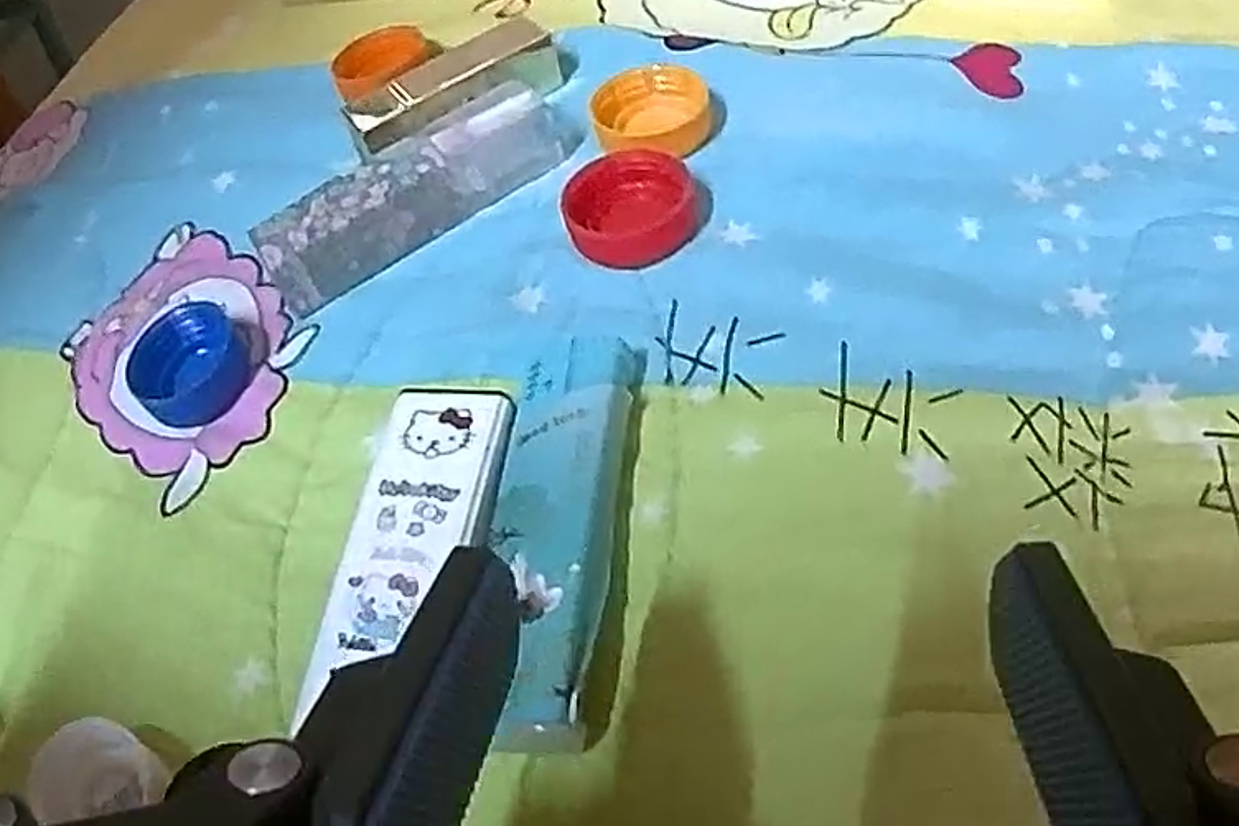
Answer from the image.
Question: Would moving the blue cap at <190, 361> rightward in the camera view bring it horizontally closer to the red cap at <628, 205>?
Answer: Yes.

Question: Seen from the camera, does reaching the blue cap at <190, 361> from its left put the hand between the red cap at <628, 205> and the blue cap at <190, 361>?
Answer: No.

